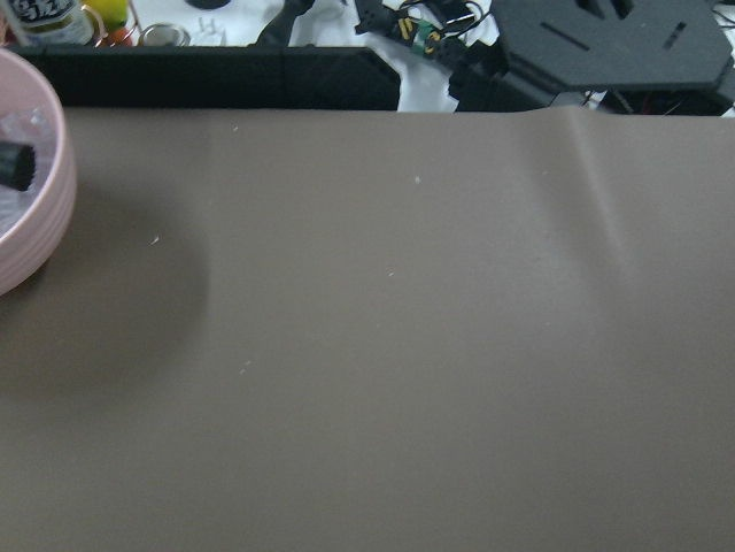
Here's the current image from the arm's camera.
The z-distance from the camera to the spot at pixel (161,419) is 13.8 in.
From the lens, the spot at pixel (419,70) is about 25.8 in away.
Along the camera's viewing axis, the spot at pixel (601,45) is 20.7 in out.
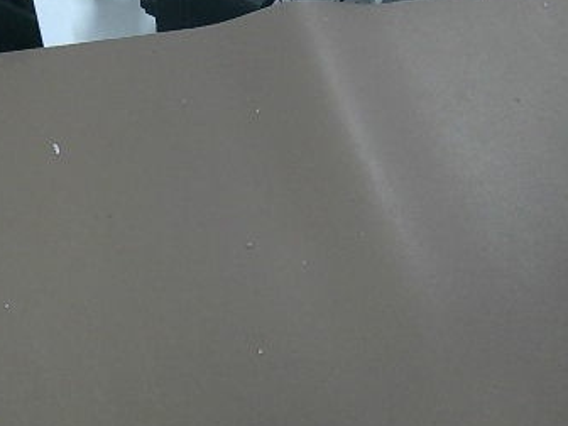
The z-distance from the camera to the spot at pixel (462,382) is 14.7 in.
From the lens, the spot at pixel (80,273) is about 15.0 in away.
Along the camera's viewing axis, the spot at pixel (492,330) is 15.3 in out.
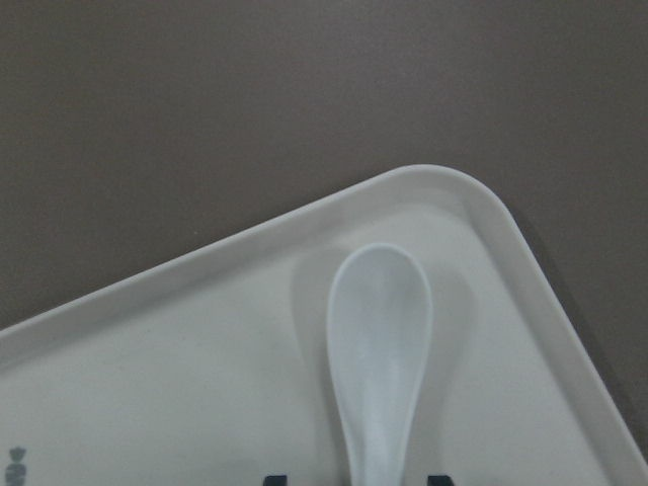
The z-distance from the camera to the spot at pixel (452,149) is 7.6 in.
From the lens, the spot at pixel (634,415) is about 6.7 in away.
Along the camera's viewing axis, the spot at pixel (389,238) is 7.1 in out.
